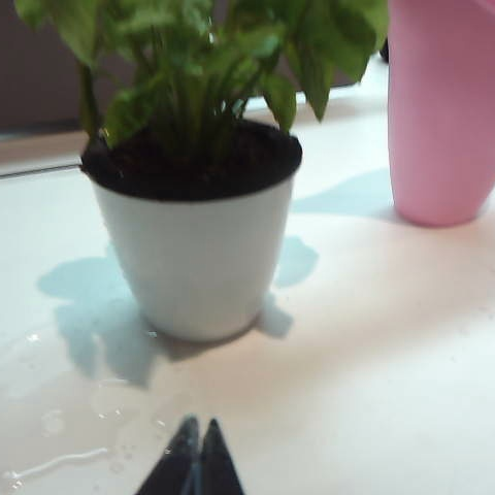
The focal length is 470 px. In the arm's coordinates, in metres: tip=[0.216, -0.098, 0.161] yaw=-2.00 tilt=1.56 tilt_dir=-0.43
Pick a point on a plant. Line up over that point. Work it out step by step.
Plant: pixel (201, 66)
Spot straight below the gripper: below the image
Offset right in the image ≈ -0.009 m
Offset up in the image ≈ 0.145 m
Image right, in the arm's axes = (cos(yaw), sin(yaw)) = (cos(-2.00), sin(-2.00)) = (-0.416, -0.909)
Image up, in the arm's axes = (-sin(yaw), cos(yaw)) = (0.909, -0.416)
Move = offset right · image right + offset up · image up = -0.009 · (-0.416, -0.909) + 0.145 · (0.909, -0.416) = (0.136, -0.052) m
Target = tip + move = (0.216, -0.098) + (0.136, -0.052) = (0.352, -0.150) m
Distance to move = √(0.136² + (-0.052)²) = 0.146 m
Lined up before moving (within 0.02 m)? 0.146 ≥ 0.02, so no
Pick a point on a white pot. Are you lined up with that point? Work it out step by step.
White pot: pixel (196, 258)
Spot straight below the gripper: below the image
Offset right in the image ≈ -0.022 m
Offset up in the image ≈ 0.163 m
Image right, in the arm's axes = (cos(yaw), sin(yaw)) = (cos(-2.00), sin(-2.00)) = (-0.416, -0.909)
Image up, in the arm's axes = (-sin(yaw), cos(yaw)) = (0.909, -0.416)
Move = offset right · image right + offset up · image up = -0.022 · (-0.416, -0.909) + 0.163 · (0.909, -0.416) = (0.157, -0.048) m
Target = tip + move = (0.216, -0.098) + (0.157, -0.048) = (0.373, -0.146) m
Distance to move = √(0.157² + (-0.048)²) = 0.164 m
Lined up (within 0.02 m)? 0.164 ≥ 0.02, so no
